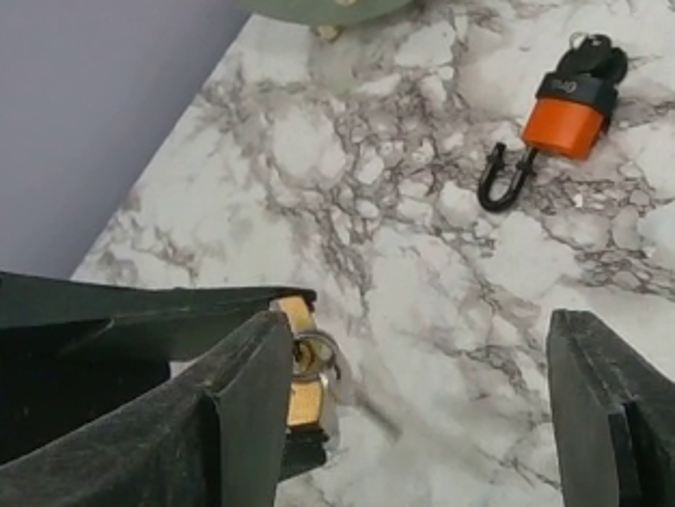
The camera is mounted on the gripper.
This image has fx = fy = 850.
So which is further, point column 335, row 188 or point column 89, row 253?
Point column 89, row 253.
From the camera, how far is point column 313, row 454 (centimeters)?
19.9 centimetres.
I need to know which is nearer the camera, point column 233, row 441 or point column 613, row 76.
Point column 233, row 441.
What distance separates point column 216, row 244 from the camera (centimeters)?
65.9 centimetres.
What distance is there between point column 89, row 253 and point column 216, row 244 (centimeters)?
19.5 centimetres.
